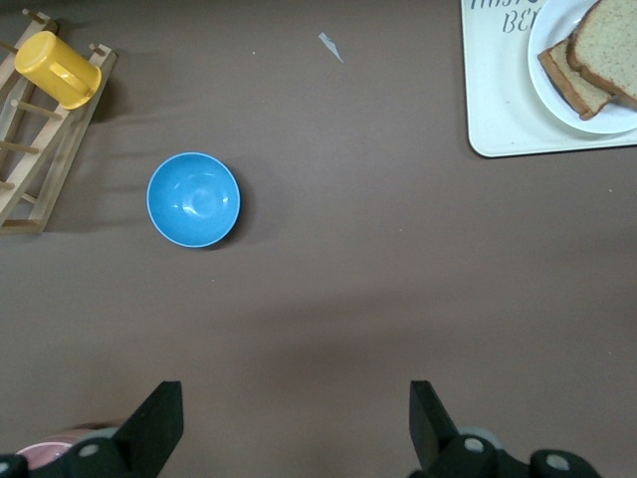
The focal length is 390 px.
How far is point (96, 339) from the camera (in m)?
0.62
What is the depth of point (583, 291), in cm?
58.7
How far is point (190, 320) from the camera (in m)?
0.61
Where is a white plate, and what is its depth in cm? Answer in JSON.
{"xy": [558, 17], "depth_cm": 54.8}
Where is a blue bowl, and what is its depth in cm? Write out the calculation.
Location: (193, 199)
Endpoints: (193, 152), (193, 247)
Size in pixels = 247 - 152 = 95 px
Actual size ≈ 13.5 cm
Distance from the camera = focal length · actual size / size in pixels = 390 · 13.5 / 95 = 55.4 cm
